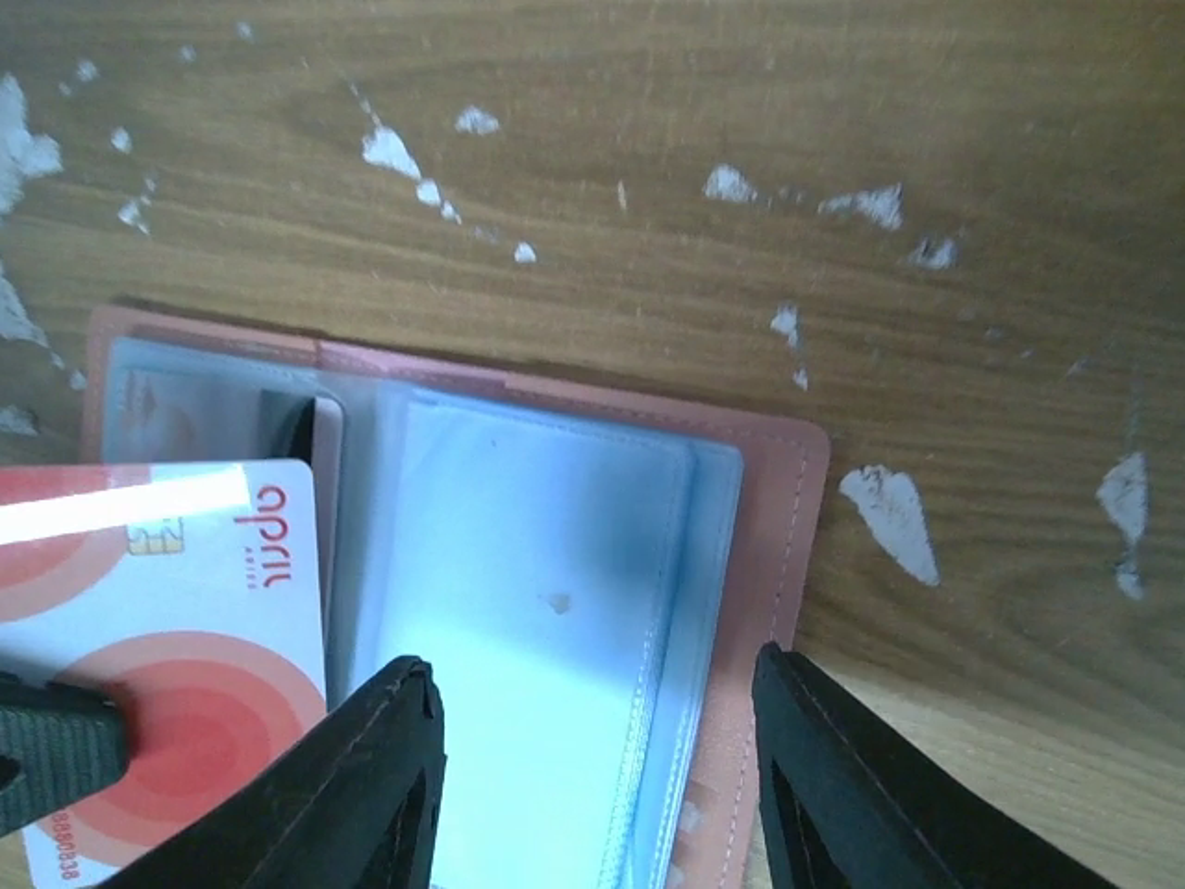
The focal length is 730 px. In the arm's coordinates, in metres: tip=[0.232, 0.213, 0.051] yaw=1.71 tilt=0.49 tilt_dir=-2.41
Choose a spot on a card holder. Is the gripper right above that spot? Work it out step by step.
Card holder: pixel (537, 550)
Going straight down, the gripper lands at: (656, 619)
Offset right in the image ≈ -0.022 m
Offset up in the image ≈ 0.012 m
Image right, in the arm's axes = (cos(yaw), sin(yaw)) = (cos(1.71), sin(1.71)) = (-0.139, 0.990)
Image up, in the arm's axes = (-sin(yaw), cos(yaw)) = (-0.990, -0.139)
Move = offset right × image right + offset up × image up = -0.022 × (-0.139, 0.990) + 0.012 × (-0.990, -0.139) = (-0.009, -0.023) m
New position = tip + move = (0.232, 0.213) + (-0.009, -0.023) = (0.223, 0.190) m
Length of the move = √((-0.009)² + (-0.023)²) = 0.025 m
Lined up (within 0.02 m)? 0.025 ≥ 0.02, so no
